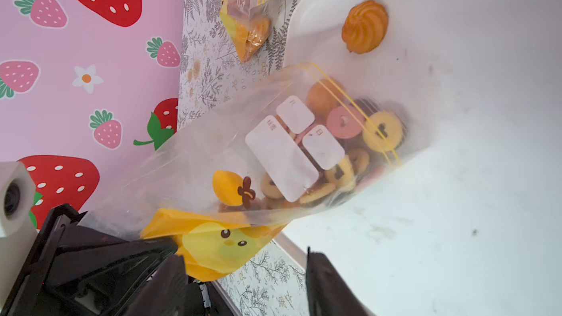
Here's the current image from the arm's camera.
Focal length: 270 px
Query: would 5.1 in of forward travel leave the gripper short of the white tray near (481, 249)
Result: Nope.
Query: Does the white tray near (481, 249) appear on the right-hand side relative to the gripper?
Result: Yep.
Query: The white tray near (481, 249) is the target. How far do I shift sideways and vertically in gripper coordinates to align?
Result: Right by 5.8 in / down by 2.2 in.
